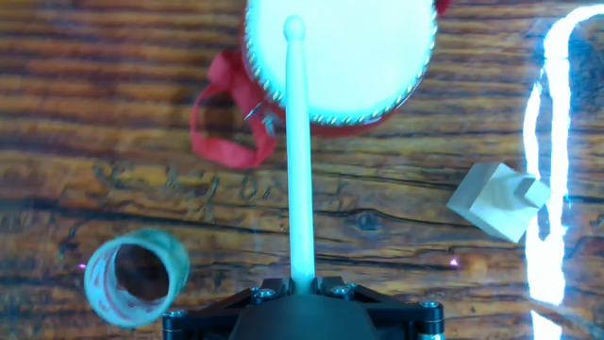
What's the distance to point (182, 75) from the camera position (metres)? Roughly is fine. Roughly 0.46 metres from the viewpoint.
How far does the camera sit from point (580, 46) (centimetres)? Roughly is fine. Roughly 48 centimetres.
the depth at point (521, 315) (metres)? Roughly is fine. 0.49 metres, roughly.
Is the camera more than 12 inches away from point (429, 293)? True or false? true
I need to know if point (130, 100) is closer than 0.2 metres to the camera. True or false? false
